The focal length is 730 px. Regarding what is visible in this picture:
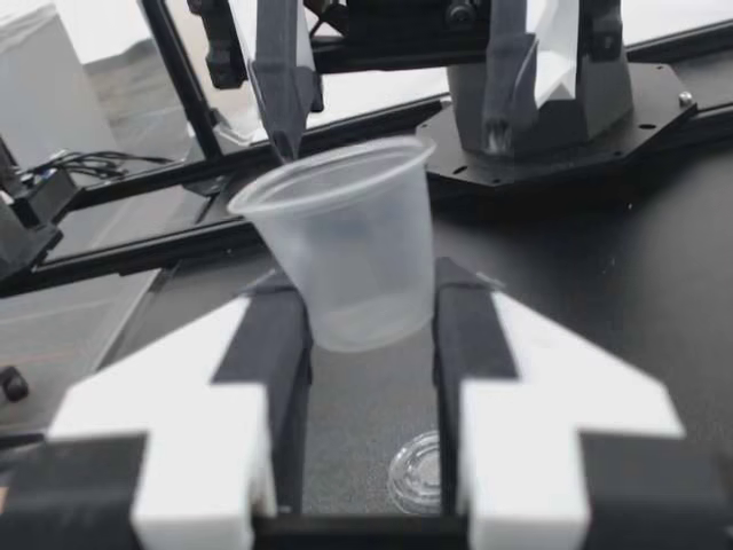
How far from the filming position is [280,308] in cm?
9.6

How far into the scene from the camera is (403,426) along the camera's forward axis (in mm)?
352

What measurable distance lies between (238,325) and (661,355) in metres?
0.291

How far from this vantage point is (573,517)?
0.182ft

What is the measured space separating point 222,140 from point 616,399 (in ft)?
2.405

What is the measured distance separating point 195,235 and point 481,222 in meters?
0.251

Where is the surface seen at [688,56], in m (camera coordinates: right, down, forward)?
(0.283, -0.199, 0.634)

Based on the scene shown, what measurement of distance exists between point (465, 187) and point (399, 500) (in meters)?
0.264

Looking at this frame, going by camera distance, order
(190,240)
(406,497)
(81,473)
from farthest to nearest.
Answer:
1. (190,240)
2. (406,497)
3. (81,473)

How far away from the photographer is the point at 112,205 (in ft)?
2.700

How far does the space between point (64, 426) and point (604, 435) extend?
4.8 centimetres

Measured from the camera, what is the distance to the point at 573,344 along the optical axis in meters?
0.081

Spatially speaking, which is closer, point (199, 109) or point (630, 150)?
point (630, 150)

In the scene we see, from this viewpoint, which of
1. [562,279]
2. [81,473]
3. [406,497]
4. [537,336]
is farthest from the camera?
[562,279]

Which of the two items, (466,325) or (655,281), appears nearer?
(466,325)

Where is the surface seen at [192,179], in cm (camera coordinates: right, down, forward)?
(-18.2, -11.4, 78.2)

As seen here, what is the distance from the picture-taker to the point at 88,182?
838 mm

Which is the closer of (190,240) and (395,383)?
(395,383)

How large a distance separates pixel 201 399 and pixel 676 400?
0.285 meters

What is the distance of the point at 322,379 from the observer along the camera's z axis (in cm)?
40.1

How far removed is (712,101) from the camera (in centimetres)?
54.3

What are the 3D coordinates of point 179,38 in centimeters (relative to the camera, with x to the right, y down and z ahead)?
(-17.7, -23.7, 69.9)

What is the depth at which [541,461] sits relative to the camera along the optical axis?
61 mm
